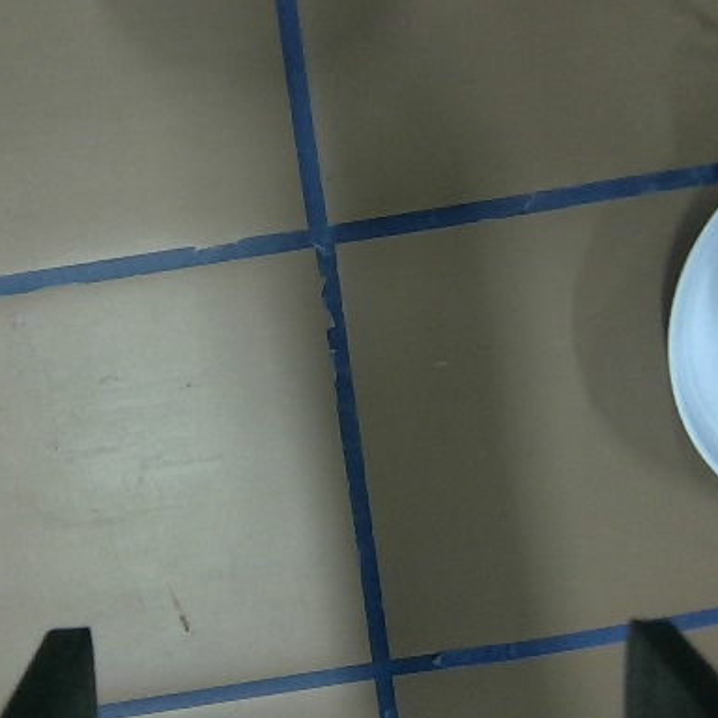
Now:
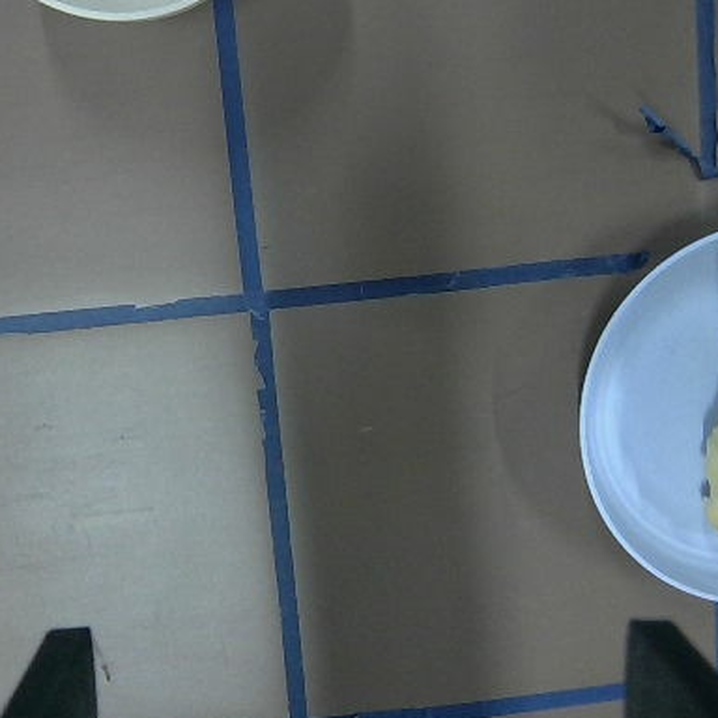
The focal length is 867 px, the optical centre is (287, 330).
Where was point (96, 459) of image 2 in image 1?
[163, 408]
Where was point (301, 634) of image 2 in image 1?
[383, 577]
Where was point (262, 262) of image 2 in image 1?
[326, 194]
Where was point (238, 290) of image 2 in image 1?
[302, 226]
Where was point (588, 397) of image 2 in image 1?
[675, 318]
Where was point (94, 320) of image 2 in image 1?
[153, 265]
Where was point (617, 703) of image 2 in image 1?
[710, 632]
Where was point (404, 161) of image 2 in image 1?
[473, 77]
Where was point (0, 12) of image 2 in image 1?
out of view
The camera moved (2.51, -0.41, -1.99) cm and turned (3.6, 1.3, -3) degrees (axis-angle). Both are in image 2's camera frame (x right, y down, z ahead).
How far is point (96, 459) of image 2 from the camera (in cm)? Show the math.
In image 1: (163, 408)
Lens distortion: small
Corrected for the turn = (163, 408) rotated by (-3.6, -1.3, 3) degrees = (136, 456)
Disparity in x = 136 - 96 = 40 px
Pixels from centre = 136 - 287 = -151 px
Depth = (focal length * move right - pixels from centre * move ahead) / disparity = (867 * 2.51 - (-151) * (-1.99)) / 40 = (2176.17 - 300.49) / 40 = 1875.68 / 40 = 46.9 cm
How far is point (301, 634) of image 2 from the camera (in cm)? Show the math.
In image 1: (383, 577)
Lens distortion: small
Corrected for the turn = (383, 577) rotated by (-3.6, -1.3, 3) degrees = (350, 641)
Disparity in x = 350 - 301 = 49 px
Pixels from centre = 350 - 287 = 63 px
Depth = (focal length * move right - pixels from centre * move ahead) / disparity = (867 * 2.51 - 63 * (-1.99)) / 49 = (2176.17 - (-125.37)) / 49 = 2301.54 / 49 = 47.0 cm
